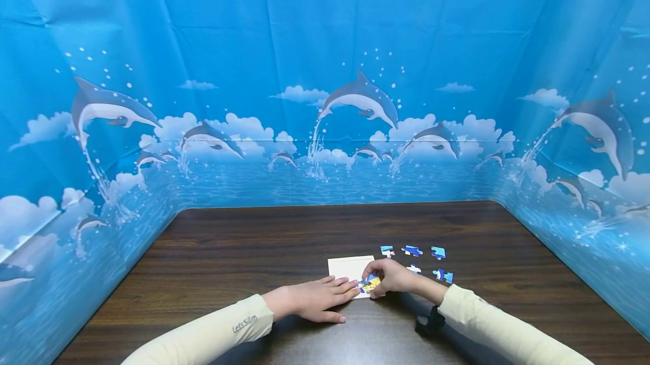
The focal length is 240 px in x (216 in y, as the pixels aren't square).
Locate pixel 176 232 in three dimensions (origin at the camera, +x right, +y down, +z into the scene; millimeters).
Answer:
(-443, 160, 682)

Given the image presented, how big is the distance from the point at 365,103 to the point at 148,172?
58.0 centimetres

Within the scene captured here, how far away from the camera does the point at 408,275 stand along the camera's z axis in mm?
424

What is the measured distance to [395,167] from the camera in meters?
0.68

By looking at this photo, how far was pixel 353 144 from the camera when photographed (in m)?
0.64

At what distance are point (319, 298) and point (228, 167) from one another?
46.4cm

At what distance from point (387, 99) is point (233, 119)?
1.240ft

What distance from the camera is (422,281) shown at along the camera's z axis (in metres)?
0.41

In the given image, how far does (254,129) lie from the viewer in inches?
23.96

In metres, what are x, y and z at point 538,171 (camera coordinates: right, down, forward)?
(0.504, -0.029, 0.588)

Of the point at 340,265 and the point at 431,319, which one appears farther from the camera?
the point at 340,265

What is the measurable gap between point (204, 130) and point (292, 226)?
1.192ft

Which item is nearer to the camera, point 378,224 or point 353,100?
point 353,100

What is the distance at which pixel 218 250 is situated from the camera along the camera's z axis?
604 millimetres

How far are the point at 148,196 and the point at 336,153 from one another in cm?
50.0

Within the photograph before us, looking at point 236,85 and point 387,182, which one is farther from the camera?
point 387,182

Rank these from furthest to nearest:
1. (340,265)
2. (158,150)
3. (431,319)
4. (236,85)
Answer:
(340,265)
(158,150)
(236,85)
(431,319)

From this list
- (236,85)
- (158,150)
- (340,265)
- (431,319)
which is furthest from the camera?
(340,265)

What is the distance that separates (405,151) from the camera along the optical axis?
0.65 m

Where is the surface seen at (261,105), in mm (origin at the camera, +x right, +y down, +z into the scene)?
(-170, -205, 572)

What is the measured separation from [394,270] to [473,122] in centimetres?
45.2

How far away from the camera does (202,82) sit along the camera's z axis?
54.5cm

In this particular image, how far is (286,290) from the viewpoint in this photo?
1.312ft
